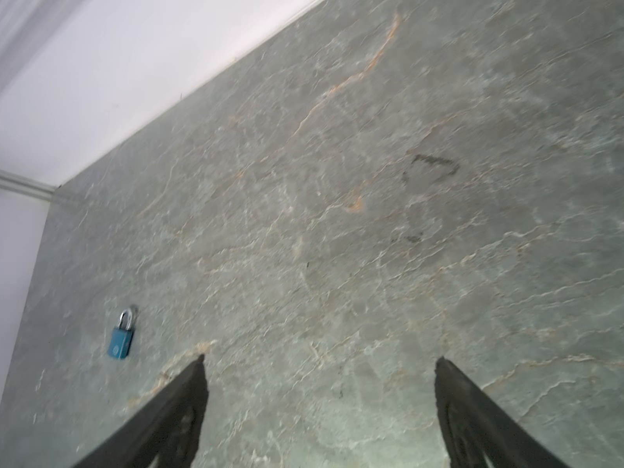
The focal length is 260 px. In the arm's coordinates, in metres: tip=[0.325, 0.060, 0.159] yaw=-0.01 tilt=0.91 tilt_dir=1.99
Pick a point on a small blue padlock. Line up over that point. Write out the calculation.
Small blue padlock: at (122, 335)
Where the gripper would land: (400, 344)
Offset right in the image: about -0.386 m
Offset up in the image: about 0.000 m
Image right, in the arm's axes = (cos(yaw), sin(yaw)) = (cos(-0.01), sin(-0.01)) = (1.000, -0.010)
Image up, in the arm's axes = (-sin(yaw), cos(yaw)) = (0.010, 1.000)
Move = offset right * image right + offset up * image up = -0.386 * (1.000, -0.010) + 0.000 * (0.010, 1.000) = (-0.386, 0.004) m
New position = tip + move = (0.325, 0.060) + (-0.386, 0.004) = (-0.061, 0.064) m
Distance to move = sqrt((-0.386)^2 + 0.004^2) = 0.386 m
Already lined up (within 0.02 m)? 0.386 >= 0.02, so no
